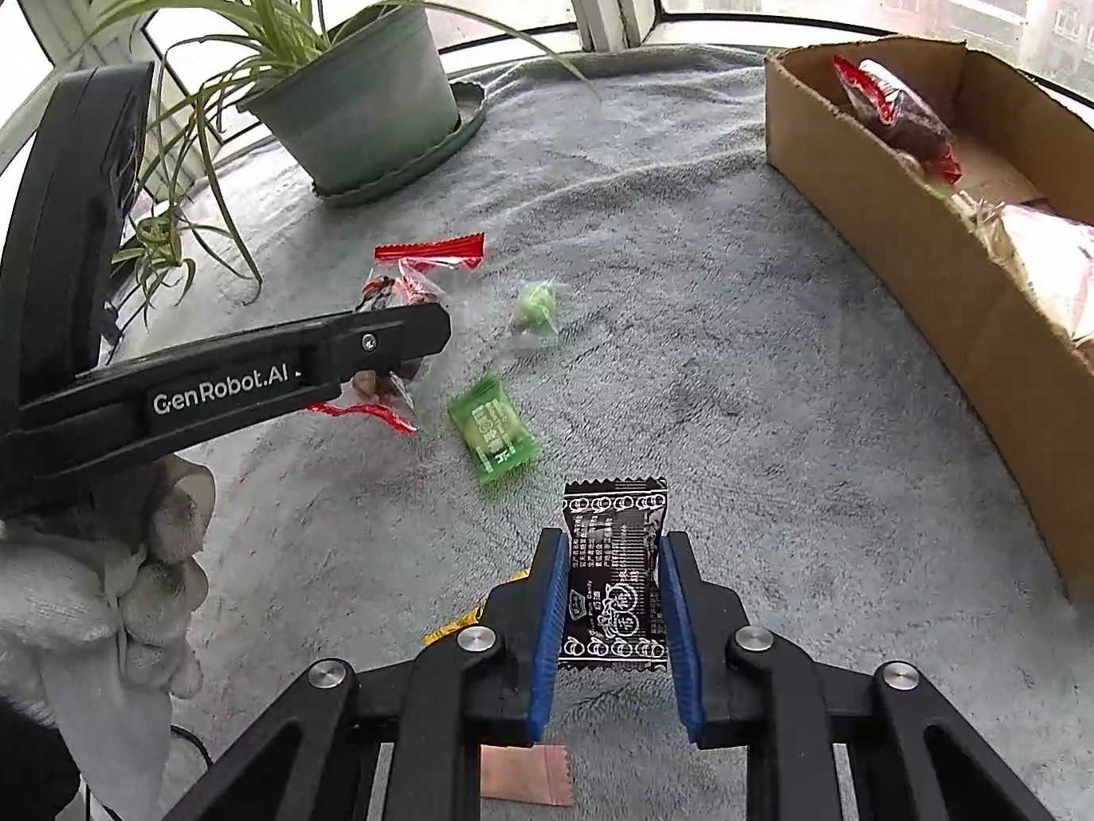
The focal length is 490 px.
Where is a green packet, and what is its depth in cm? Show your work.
Position in the image: (500, 444)
Opposite edges: (464, 442), (516, 413)
Size in pixels = sqrt((516 - 464)^2 + (442 - 413)^2) = 60 px
Actual size: about 2.2 cm
Distance from the camera = focal length * actual size / size in pixels = 490 * 2.2 / 60 = 18.0 cm
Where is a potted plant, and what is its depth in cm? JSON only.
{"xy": [358, 98], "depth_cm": 22.0}
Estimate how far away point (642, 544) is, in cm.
12.1
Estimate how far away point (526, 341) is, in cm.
19.7
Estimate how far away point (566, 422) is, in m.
0.176
